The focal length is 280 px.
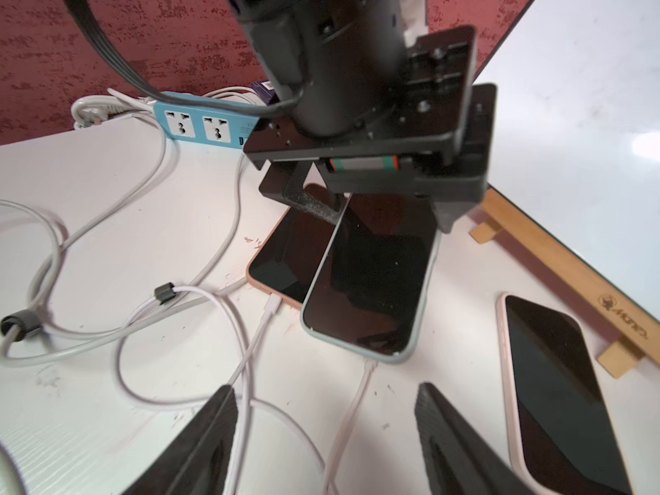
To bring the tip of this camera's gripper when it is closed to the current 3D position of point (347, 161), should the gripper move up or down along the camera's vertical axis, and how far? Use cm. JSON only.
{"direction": "up", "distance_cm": 8.4}

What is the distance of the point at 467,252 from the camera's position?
0.322 m

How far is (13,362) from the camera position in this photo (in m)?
0.190

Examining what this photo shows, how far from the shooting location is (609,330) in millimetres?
280

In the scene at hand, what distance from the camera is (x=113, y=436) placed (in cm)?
17.4

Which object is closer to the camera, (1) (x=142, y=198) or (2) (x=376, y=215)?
(2) (x=376, y=215)

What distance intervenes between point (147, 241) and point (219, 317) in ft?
0.379

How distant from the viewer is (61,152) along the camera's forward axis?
342mm

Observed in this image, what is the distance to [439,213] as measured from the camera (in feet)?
0.429

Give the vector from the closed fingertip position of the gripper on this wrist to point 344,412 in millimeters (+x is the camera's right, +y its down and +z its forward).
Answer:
(12, 61, 107)

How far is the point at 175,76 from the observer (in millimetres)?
484

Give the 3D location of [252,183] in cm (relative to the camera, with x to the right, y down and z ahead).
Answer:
(-10.0, -7.6, 35.1)

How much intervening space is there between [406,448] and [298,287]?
0.452 ft

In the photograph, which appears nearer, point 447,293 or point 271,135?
point 271,135

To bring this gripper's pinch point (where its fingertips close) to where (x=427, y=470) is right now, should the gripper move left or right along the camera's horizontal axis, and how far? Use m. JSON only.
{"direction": "right", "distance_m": 0.032}

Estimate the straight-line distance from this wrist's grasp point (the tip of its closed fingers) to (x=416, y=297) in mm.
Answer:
82

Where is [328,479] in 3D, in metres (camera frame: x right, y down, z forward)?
(-0.002, 0.135, 0.176)

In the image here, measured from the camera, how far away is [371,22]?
0.090 metres

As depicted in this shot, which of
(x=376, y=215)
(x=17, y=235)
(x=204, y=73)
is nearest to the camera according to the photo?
(x=376, y=215)

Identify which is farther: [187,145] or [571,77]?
[187,145]

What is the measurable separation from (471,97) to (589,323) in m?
0.283

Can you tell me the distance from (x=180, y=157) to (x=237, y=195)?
0.362ft

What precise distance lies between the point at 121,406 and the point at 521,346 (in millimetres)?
311

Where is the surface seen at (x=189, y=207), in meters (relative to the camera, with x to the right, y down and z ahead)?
(-0.160, -0.042, 0.311)

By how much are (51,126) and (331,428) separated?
0.551 metres

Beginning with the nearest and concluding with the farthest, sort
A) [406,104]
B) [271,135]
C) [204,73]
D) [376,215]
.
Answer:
[406,104], [271,135], [376,215], [204,73]

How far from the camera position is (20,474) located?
15.7 cm
